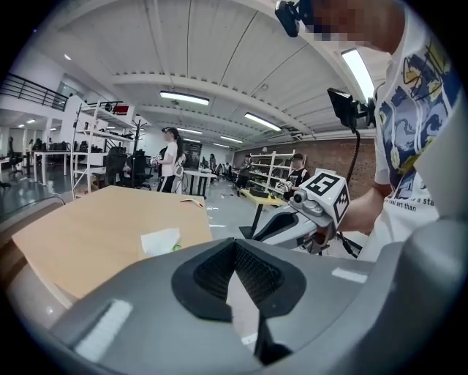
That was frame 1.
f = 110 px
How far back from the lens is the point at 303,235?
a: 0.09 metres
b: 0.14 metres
b
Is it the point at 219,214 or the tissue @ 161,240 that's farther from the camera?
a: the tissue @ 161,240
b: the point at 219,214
b
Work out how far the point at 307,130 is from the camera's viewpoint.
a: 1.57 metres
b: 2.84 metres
b
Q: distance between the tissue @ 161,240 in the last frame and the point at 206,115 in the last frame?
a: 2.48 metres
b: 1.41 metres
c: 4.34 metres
c
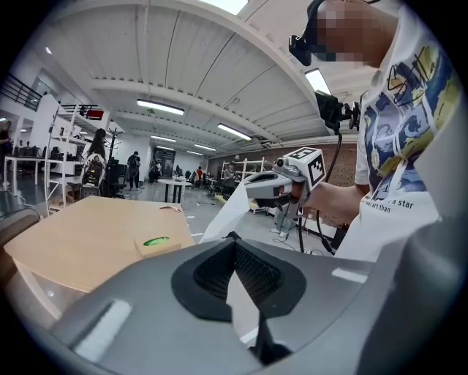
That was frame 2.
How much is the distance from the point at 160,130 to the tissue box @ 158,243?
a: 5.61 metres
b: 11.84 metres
a
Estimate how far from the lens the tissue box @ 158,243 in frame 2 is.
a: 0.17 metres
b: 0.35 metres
b
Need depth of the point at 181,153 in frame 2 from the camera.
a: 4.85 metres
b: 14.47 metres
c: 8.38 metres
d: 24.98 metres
a
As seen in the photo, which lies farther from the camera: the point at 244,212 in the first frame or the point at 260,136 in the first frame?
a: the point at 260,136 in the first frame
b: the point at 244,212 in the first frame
a
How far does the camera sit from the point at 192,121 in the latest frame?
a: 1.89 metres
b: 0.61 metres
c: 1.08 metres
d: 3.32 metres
d
